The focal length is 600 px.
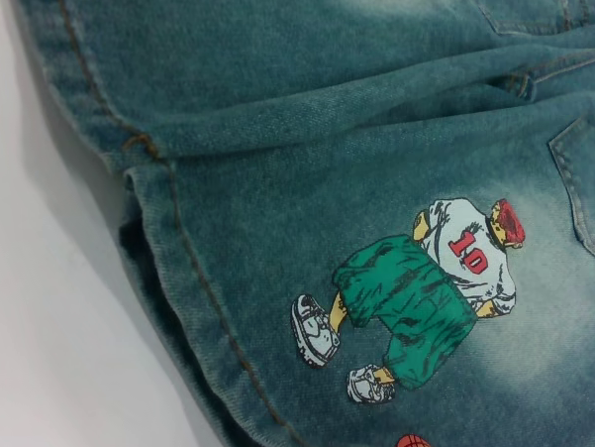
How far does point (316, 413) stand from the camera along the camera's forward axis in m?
0.20

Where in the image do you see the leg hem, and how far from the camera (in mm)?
[192,286], 186 mm

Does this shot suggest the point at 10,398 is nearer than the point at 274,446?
Yes

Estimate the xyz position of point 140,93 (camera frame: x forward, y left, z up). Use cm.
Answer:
(19.9, 5.2, 4.3)

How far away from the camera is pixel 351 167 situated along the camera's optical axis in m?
0.24

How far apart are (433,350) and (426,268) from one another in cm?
3.4

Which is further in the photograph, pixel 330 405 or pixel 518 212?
pixel 518 212

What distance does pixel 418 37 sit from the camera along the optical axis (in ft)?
1.02

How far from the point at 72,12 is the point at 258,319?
0.382ft

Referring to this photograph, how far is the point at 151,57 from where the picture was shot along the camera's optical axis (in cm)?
20.9

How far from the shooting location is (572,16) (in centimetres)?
43.8

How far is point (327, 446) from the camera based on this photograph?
0.654 ft

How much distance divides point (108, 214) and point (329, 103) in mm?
90

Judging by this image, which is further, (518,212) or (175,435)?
(518,212)

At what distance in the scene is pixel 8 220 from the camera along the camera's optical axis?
16.6 cm

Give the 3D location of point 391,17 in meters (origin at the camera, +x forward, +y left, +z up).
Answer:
(0.306, -0.047, 0.103)

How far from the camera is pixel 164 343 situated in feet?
0.59

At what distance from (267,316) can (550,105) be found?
0.694 ft
